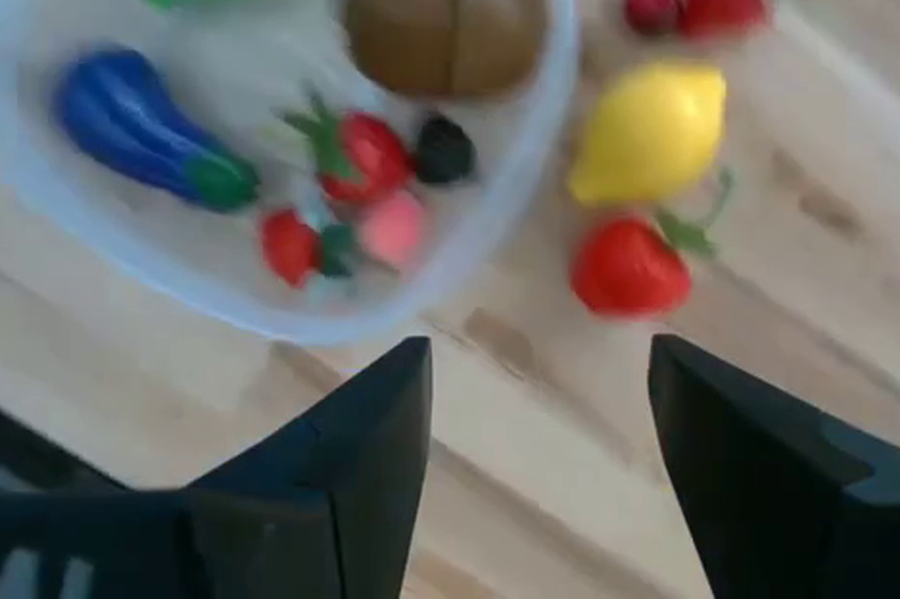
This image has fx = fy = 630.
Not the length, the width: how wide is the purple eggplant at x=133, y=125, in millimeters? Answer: Probably around 31 mm.
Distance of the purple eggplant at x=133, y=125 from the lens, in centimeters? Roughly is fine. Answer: 21 cm, roughly.
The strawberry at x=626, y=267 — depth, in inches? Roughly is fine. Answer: Estimated at 9 in.
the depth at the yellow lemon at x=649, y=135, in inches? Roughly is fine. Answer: Estimated at 8 in.
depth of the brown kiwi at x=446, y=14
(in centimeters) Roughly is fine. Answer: Its depth is about 18 cm.
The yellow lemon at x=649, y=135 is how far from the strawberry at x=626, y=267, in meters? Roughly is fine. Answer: I'd say 0.05 m.
